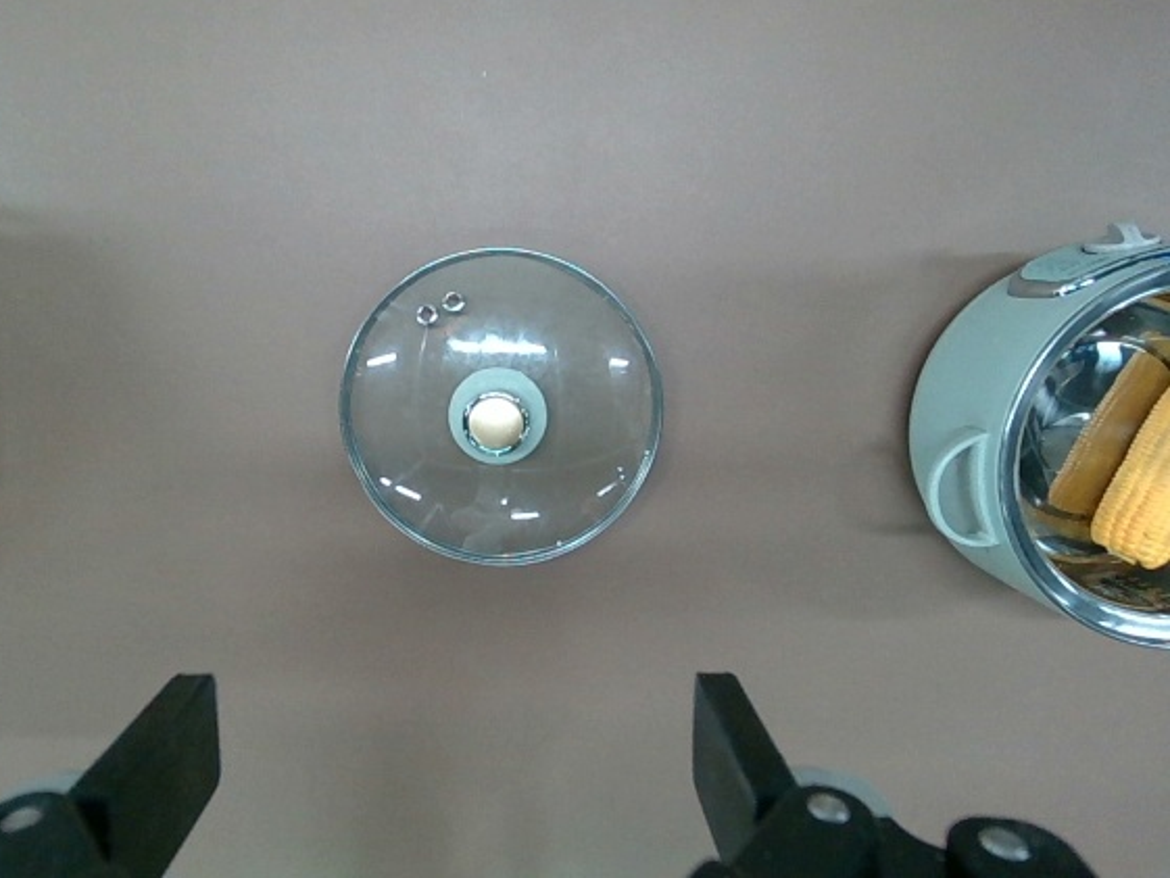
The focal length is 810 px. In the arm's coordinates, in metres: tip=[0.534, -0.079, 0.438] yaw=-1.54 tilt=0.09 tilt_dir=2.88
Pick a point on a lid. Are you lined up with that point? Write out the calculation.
Lid: pixel (499, 388)
Spot straight below the gripper: (509, 374)
Offset right in the picture ≈ -0.007 m
Offset up in the picture ≈ -0.009 m
Picture right, in the arm's axes = (cos(yaw), sin(yaw)) = (cos(-1.54), sin(-1.54)) = (0.031, -1.000)
Picture up, in the arm's axes = (-sin(yaw), cos(yaw)) = (1.000, 0.031)
Move = offset right × picture right + offset up × picture up = -0.007 × (0.031, -1.000) + (-0.009) × (1.000, 0.031) = (-0.009, 0.007) m
Goal = tip + move = (0.534, -0.079) + (-0.009, 0.007) = (0.525, -0.072) m
Length of the move = √((-0.009)² + 0.007²) = 0.011 m
Lined up (within 0.02 m)? 0.011 < 0.02, so yes
